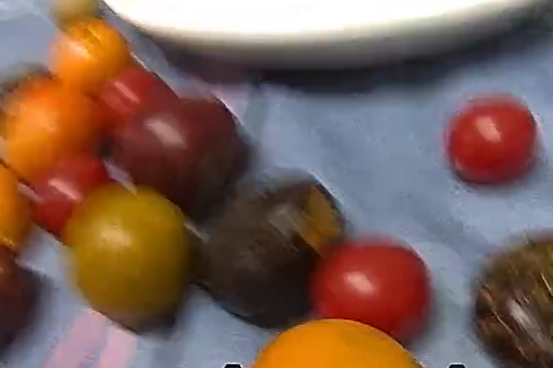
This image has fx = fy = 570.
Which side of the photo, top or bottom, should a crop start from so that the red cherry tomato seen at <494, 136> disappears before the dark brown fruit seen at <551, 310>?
top

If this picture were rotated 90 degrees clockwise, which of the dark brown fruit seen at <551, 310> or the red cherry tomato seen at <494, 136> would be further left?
the dark brown fruit

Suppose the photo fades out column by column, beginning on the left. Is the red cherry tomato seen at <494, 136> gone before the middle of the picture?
no

